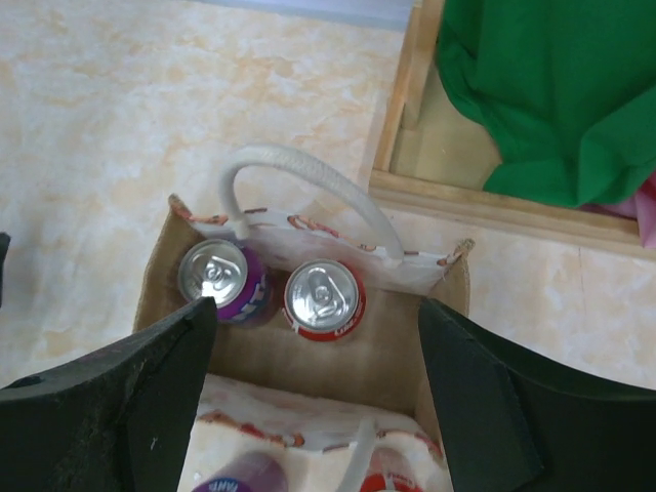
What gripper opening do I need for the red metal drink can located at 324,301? The real-world width of the red metal drink can located at 324,301 is close to 6.0 centimeters.
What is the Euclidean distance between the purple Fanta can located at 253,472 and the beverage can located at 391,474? The real-world distance between the purple Fanta can located at 253,472 and the beverage can located at 391,474 is approximately 11.2 centimeters.
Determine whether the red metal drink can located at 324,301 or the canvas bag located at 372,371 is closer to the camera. For the red metal drink can located at 324,301 versus the canvas bag located at 372,371, closer to the camera is the red metal drink can.
